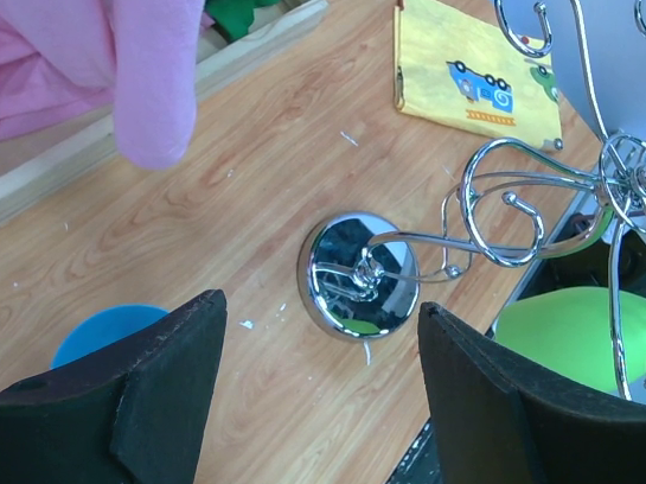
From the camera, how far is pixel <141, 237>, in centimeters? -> Approx. 44.3cm.
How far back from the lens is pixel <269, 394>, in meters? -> Approx. 0.460m.
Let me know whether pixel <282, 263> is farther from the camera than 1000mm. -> No.
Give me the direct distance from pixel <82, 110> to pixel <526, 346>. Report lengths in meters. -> Approx. 0.441m.
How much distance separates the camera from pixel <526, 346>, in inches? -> Approx. 13.1in.
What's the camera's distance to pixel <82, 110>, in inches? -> Approx. 17.3in.
